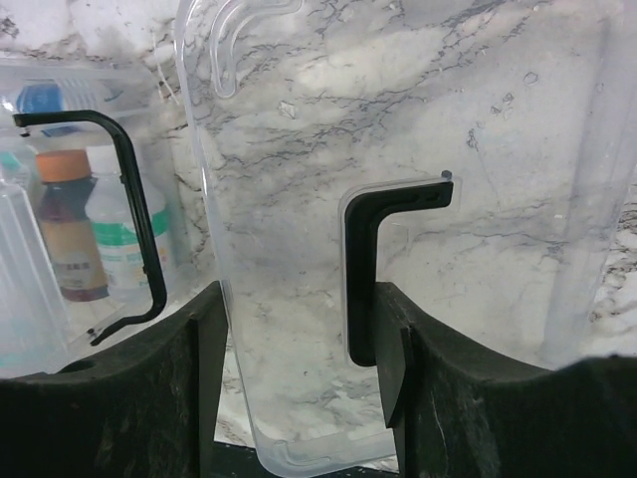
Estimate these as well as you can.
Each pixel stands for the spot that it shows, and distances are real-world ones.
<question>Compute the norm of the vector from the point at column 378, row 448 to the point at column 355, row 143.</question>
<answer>About 9.0 inches.</answer>
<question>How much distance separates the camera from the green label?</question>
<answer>About 9.5 inches.</answer>
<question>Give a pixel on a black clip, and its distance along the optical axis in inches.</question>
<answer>column 364, row 278, 6.3 inches</answer>
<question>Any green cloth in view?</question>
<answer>No.</answer>
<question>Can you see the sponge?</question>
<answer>No.</answer>
